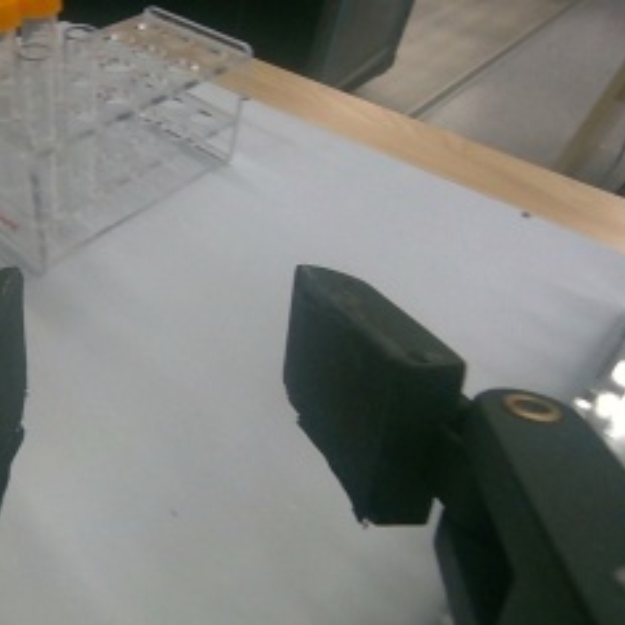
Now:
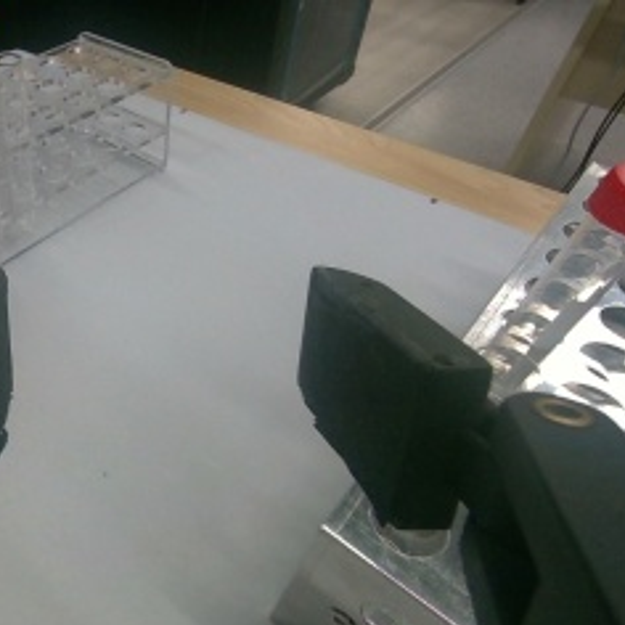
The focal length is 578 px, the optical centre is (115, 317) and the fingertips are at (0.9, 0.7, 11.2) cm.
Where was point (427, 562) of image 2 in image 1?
out of view
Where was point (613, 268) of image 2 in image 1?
out of view
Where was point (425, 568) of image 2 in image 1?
out of view
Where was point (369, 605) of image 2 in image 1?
out of view
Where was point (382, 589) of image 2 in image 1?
out of view
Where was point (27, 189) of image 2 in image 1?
[87, 180]
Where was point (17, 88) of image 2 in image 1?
[84, 66]
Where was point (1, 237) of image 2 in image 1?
[55, 231]
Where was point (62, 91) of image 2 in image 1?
[130, 72]
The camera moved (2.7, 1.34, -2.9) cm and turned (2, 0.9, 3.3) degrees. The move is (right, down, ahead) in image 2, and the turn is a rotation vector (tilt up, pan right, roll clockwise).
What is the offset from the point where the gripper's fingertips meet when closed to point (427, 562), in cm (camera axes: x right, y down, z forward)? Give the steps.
Match in image 1: out of view, so can't triangulate
Estimated depth ≈ 14.1 cm
Right of the camera ≈ 7.7 cm
Down from the camera ≈ 6.1 cm
From the fingertips = (right, down, depth) − fingertips = (7.7, 6.1, 14.1) − (0.9, 0.7, 11.2) = (6.8, 5.4, 2.9) cm
Would the fingertips close on that exact spot? no
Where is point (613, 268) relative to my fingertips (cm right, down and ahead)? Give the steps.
Match in image 1: out of view, so can't triangulate
Estimated depth ≈ 15.7 cm
Right of the camera ≈ 13.7 cm
Down from the camera ≈ -1.3 cm
From the fingertips = (right, down, depth) − fingertips = (13.7, -1.3, 15.7) − (0.9, 0.7, 11.2) = (12.8, -2.0, 4.5) cm
Would the fingertips close on that exact spot? no
